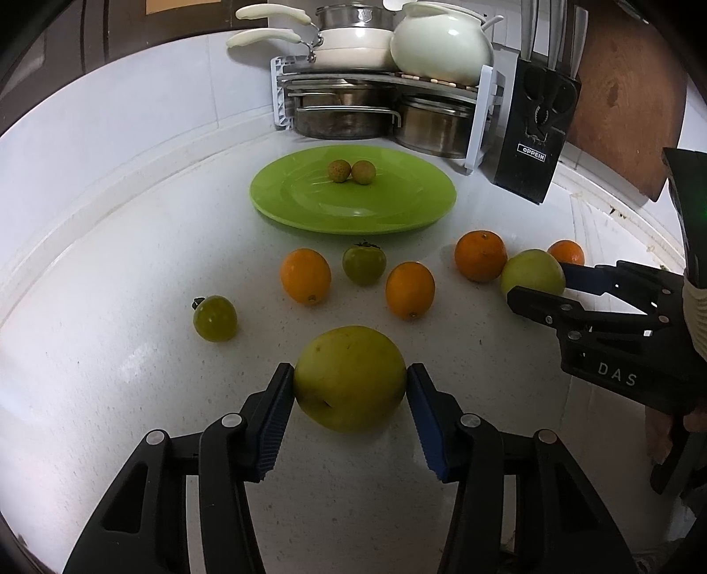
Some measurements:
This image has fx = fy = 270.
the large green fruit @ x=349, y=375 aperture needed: 4.6 centimetres
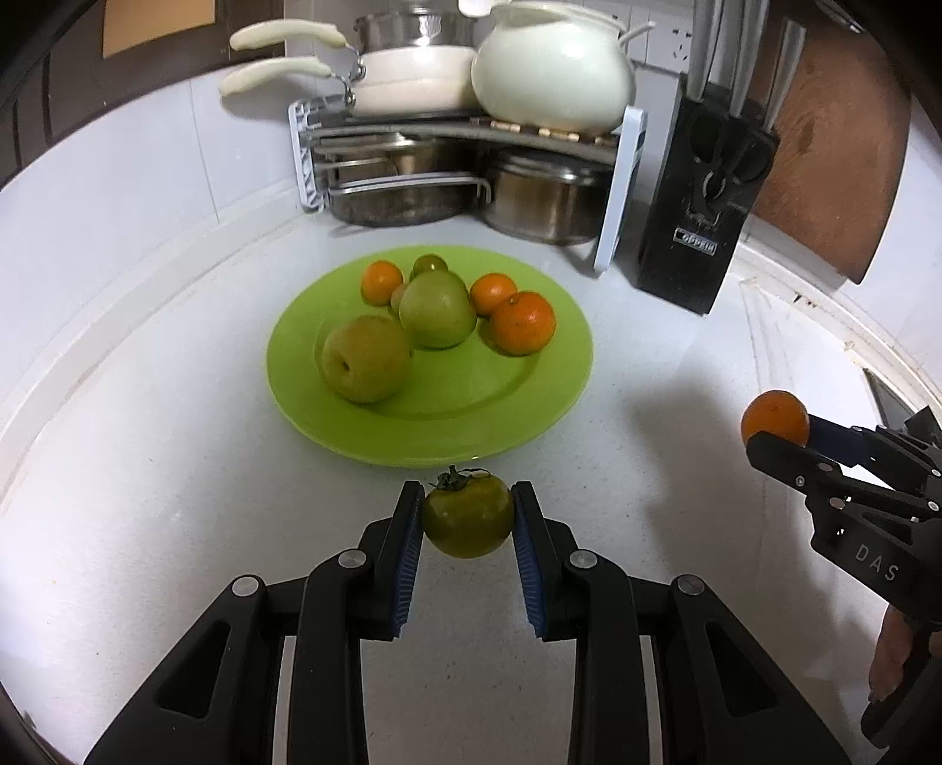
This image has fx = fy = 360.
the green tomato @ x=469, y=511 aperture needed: 2.7 centimetres
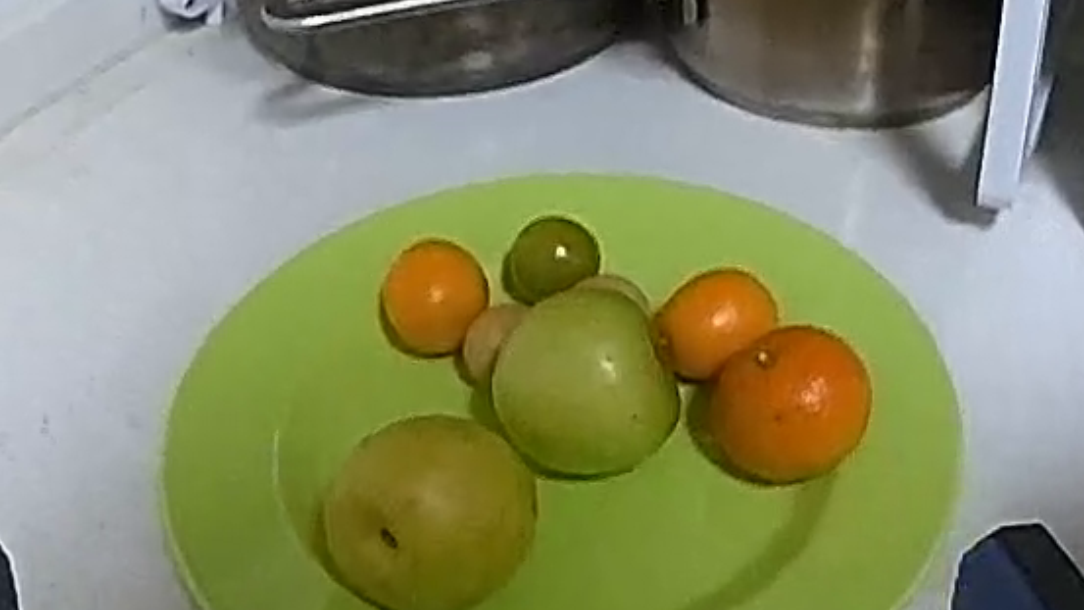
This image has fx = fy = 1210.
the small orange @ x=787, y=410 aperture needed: 4.5 centimetres
